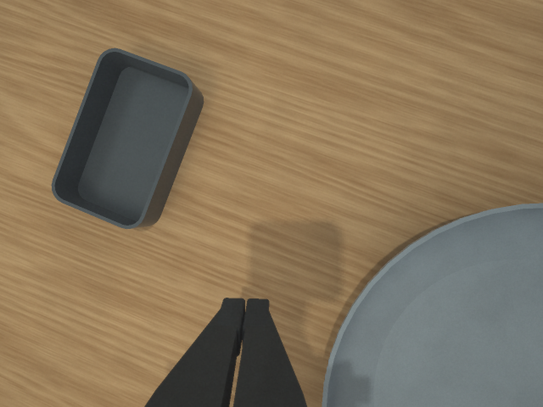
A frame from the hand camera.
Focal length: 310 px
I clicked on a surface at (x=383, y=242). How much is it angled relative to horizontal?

about 0 degrees

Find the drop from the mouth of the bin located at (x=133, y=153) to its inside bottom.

about 21 millimeters

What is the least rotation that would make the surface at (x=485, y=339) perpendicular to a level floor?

about 90 degrees

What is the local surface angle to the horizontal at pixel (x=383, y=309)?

about 22 degrees

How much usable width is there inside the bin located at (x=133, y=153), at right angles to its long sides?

about 60 millimeters

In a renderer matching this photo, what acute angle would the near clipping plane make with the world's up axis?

about 85 degrees

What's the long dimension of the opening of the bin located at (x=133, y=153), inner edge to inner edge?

about 98 millimeters

